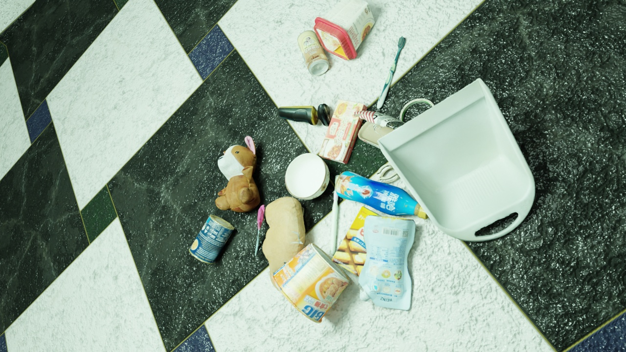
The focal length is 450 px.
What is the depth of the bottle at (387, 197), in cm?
99.0
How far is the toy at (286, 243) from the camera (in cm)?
107.9
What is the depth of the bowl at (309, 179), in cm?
109.7
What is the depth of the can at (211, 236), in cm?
119.4
